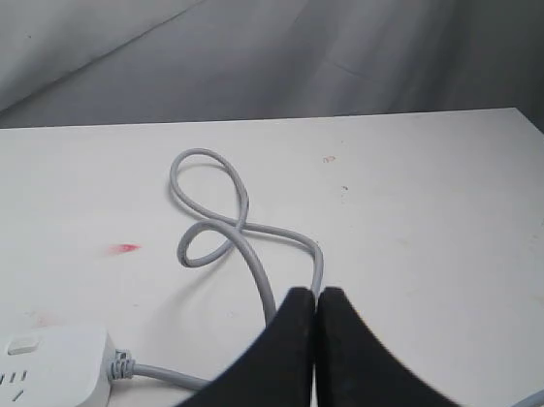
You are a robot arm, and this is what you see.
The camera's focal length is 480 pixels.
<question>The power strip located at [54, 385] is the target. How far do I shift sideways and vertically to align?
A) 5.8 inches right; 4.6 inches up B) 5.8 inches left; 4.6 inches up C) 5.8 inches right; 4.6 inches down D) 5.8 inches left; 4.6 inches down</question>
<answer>D)</answer>
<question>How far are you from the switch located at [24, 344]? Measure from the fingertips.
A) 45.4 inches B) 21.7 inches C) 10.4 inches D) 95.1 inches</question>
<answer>C)</answer>
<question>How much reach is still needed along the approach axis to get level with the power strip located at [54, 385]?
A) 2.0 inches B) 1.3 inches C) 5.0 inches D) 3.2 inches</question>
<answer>C)</answer>
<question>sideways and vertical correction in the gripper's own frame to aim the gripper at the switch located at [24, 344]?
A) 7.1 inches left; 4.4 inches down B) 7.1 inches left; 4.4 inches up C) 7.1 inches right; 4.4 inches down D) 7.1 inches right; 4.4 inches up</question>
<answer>A)</answer>
